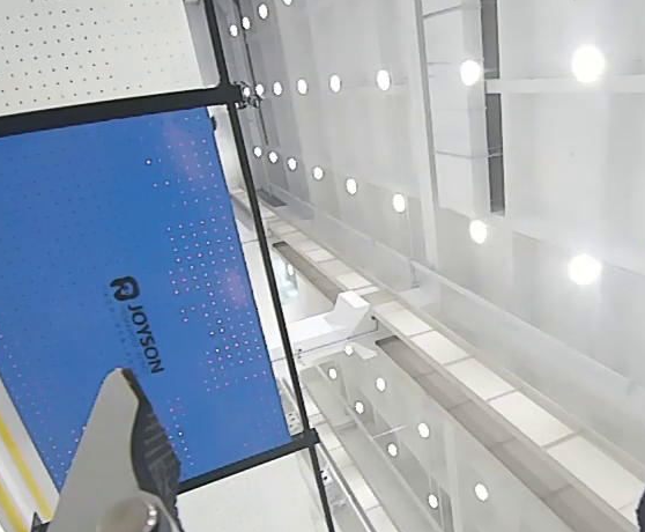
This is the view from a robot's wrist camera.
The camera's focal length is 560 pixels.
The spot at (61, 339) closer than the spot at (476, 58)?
yep

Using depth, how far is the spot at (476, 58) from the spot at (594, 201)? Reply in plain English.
It comes to 201 cm.

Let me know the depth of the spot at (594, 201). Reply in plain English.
It's about 482 cm away.

